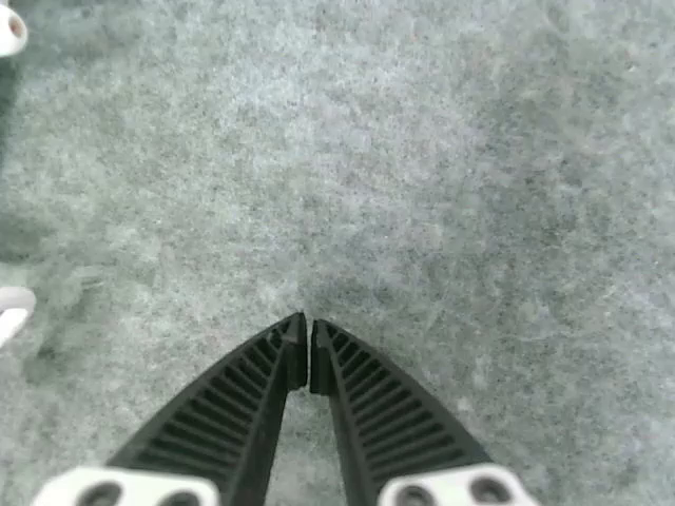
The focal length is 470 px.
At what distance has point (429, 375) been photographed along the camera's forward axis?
0.15 metres

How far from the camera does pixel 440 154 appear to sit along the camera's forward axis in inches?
6.41

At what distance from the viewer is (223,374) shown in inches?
4.16

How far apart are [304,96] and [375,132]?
28 millimetres

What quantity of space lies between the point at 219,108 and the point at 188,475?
124 millimetres

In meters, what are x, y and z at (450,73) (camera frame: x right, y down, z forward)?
(0.036, -0.063, 0.165)

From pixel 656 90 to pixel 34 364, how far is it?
9.02 inches

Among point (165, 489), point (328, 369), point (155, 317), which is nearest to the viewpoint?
point (165, 489)

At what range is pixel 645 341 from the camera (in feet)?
0.50

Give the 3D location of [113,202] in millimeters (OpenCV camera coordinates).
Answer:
(-80, -17, 163)

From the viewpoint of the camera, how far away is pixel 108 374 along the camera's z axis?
0.515 ft

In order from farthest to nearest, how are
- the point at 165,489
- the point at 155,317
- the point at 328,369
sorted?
the point at 155,317 → the point at 328,369 → the point at 165,489

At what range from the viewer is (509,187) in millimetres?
161

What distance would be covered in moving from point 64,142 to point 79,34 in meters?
0.04

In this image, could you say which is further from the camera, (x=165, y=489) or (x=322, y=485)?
(x=322, y=485)

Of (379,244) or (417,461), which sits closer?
(417,461)

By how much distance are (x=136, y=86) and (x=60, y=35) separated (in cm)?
3.3

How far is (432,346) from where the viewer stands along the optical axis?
0.16 m

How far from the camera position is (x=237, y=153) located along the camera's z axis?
16.4cm

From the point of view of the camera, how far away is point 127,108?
16.6 centimetres

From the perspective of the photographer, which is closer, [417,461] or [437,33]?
[417,461]

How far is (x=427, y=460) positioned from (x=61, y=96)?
167 millimetres

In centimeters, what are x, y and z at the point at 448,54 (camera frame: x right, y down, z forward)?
(3.5, -6.9, 16.6)
